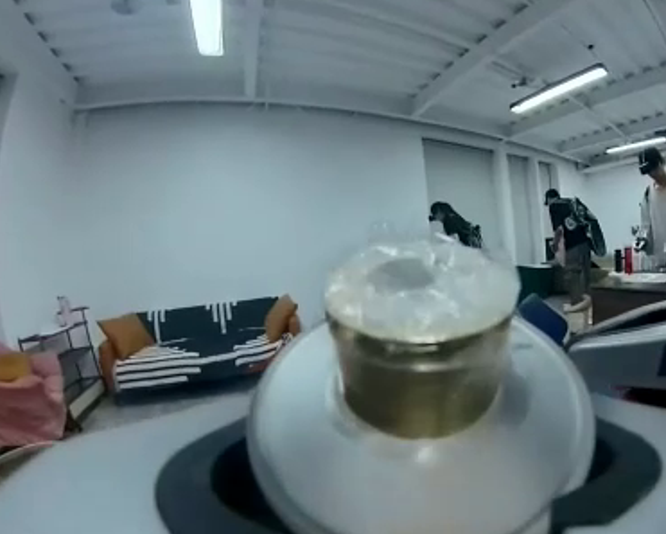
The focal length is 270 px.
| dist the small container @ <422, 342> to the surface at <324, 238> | 10.0 ft |
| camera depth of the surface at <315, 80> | 8.7 ft |
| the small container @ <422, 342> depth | 0.2 ft |
